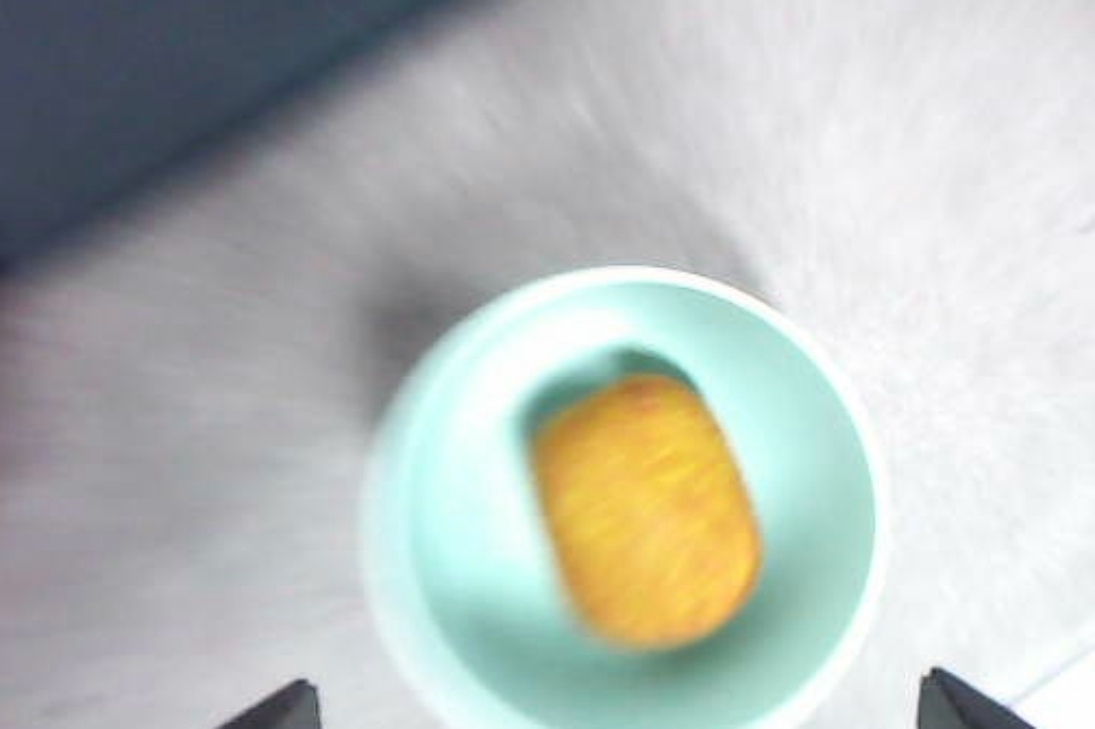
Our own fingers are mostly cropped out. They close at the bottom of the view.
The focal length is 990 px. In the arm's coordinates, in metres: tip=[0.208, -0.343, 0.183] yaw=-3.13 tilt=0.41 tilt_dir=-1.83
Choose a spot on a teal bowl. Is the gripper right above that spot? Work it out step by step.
Teal bowl: pixel (480, 625)
Going straight down, the gripper lands at: (570, 599)
Gap right in the picture ~ -0.023 m
Gap up in the picture ~ -0.009 m
Picture right, in the arm's axes = (cos(yaw), sin(yaw)) = (cos(-3.13), sin(-3.13)) = (-1.000, -0.012)
Picture up, in the arm's axes = (-sin(yaw), cos(yaw)) = (0.012, -1.000)
Move = gap right * picture right + gap up * picture up = -0.023 * (-1.000, -0.012) + (-0.009) * (0.012, -1.000) = (0.023, 0.009) m
New position = tip + move = (0.208, -0.343) + (0.023, 0.009) = (0.231, -0.334) m
Distance to move = sqrt(0.023**2 + 0.009**2) = 0.025 m
Lined up (within 0.02 m)? 0.025 >= 0.02, so no
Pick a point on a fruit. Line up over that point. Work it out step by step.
Fruit: pixel (643, 497)
Going straight down, the gripper lands at: (570, 599)
Gap right in the picture ~ 0.018 m
Gap up in the picture ~ 0.026 m
Picture right, in the arm's axes = (cos(yaw), sin(yaw)) = (cos(-3.13), sin(-3.13)) = (-1.000, -0.012)
Picture up, in the arm's axes = (-sin(yaw), cos(yaw)) = (0.012, -1.000)
Move = gap right * picture right + gap up * picture up = 0.018 * (-1.000, -0.012) + 0.026 * (0.012, -1.000) = (-0.018, -0.026) m
New position = tip + move = (0.208, -0.343) + (-0.018, -0.026) = (0.190, -0.369) m
Distance to move = sqrt((-0.018)**2 + (-0.026)**2) = 0.032 m
Lined up already (within 0.02 m)? 0.032 >= 0.02, so no
